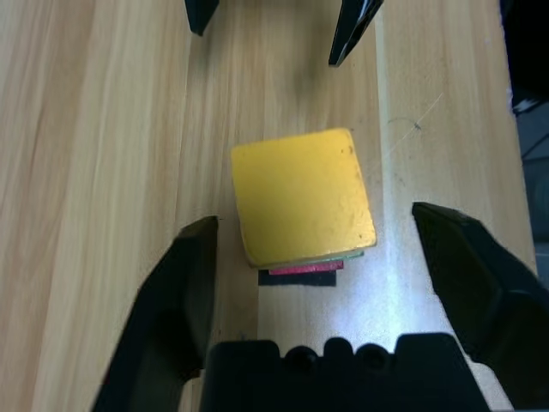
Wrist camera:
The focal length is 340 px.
(1) Looking at this photo, what's the depth of point (231, 110)?
Solution: 238mm.
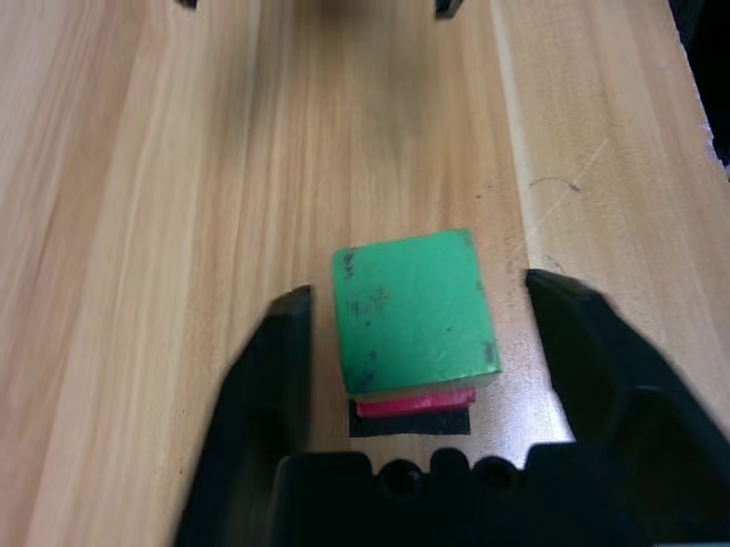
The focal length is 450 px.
(2) Looking at this photo, what's the depth of point (257, 52)?
Solution: 260mm.
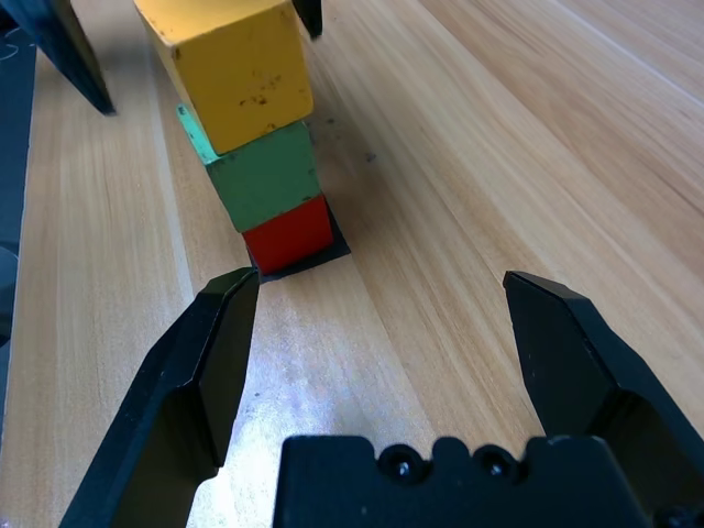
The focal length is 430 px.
(3) Looking at this photo, what's the depth of point (19, 470)?
Solution: 169mm.
